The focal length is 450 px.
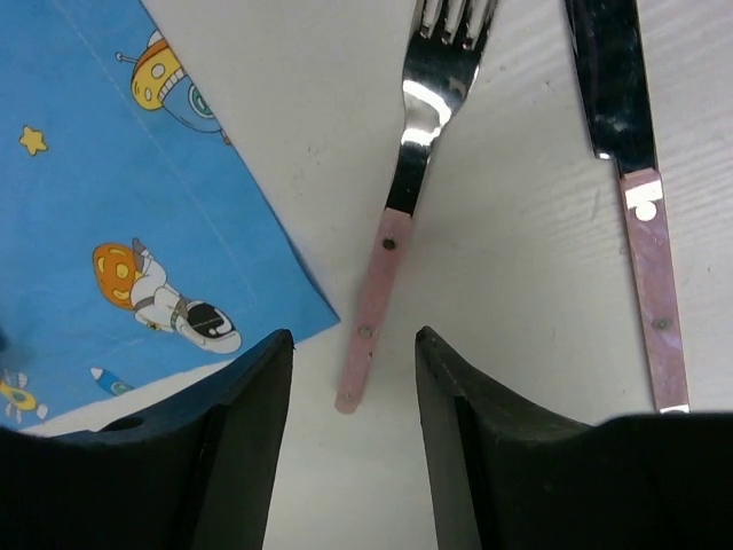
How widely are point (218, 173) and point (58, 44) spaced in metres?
0.075

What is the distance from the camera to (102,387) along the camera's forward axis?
285 millimetres

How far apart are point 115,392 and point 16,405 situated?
10.1 cm

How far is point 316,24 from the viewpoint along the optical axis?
15.0cm

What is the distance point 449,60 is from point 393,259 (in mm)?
76

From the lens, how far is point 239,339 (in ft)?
0.761

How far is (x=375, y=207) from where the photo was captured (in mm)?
179

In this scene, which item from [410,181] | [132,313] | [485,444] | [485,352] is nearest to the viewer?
[485,444]

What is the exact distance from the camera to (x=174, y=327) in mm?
238

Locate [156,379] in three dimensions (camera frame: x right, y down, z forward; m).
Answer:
(-0.126, 0.060, 0.267)

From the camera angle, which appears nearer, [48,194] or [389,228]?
[389,228]

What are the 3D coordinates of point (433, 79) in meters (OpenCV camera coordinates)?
(0.022, -0.066, 0.150)

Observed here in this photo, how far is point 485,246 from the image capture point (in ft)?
0.577

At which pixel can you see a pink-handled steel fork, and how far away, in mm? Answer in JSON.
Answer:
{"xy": [395, 229], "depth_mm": 179}

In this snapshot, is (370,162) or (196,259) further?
(196,259)

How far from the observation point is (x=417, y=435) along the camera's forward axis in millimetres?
239

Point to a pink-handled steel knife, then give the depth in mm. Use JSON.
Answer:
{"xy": [641, 229], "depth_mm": 158}

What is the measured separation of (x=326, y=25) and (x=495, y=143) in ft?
0.226

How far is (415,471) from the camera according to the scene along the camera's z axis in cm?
25.3
